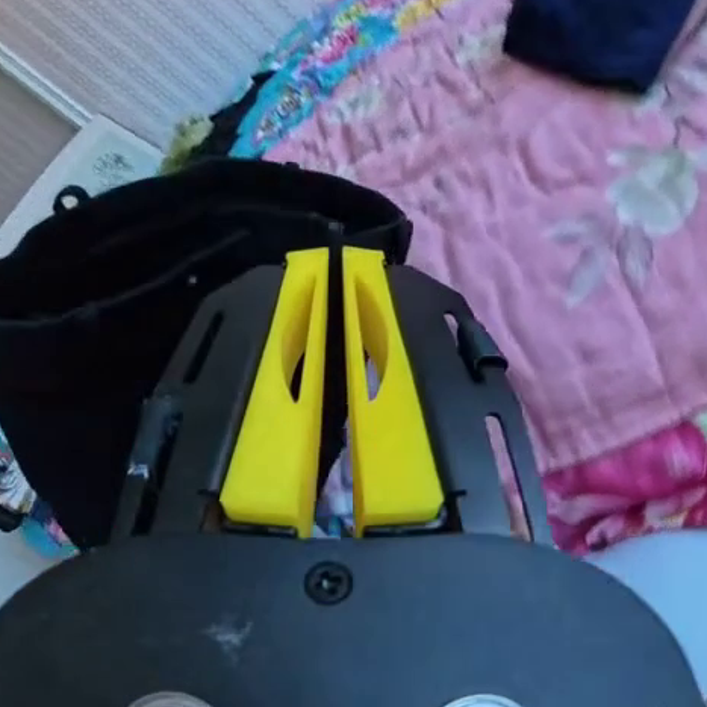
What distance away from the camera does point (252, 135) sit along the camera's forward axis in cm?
115.8

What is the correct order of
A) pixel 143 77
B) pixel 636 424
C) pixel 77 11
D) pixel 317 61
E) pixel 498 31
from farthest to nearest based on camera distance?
pixel 143 77 > pixel 77 11 > pixel 317 61 > pixel 498 31 > pixel 636 424

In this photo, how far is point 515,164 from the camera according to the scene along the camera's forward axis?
0.401m

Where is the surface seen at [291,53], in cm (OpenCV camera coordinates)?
(-24.0, -115.5, 136.7)

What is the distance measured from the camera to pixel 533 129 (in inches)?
15.64

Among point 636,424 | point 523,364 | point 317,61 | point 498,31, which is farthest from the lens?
point 317,61

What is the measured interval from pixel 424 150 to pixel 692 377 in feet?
1.423

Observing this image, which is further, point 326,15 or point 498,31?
point 326,15

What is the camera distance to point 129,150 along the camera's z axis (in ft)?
6.404

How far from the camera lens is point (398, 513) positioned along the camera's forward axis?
66 mm

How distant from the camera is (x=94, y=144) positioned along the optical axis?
5.937 feet

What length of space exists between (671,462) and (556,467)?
84mm

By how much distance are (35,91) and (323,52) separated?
5.945ft

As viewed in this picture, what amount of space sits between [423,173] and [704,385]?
405mm

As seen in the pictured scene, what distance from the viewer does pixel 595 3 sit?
0.323m

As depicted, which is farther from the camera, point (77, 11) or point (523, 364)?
point (77, 11)

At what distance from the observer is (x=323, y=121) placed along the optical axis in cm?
77.9

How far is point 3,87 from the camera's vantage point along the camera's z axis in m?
1.528

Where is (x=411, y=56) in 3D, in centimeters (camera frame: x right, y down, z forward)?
(11.8, -55.3, 67.0)

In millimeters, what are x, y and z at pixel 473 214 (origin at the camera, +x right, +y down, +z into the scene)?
(127, -140, 417)

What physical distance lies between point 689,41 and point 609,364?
0.354 m

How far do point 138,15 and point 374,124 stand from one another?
180.8 centimetres
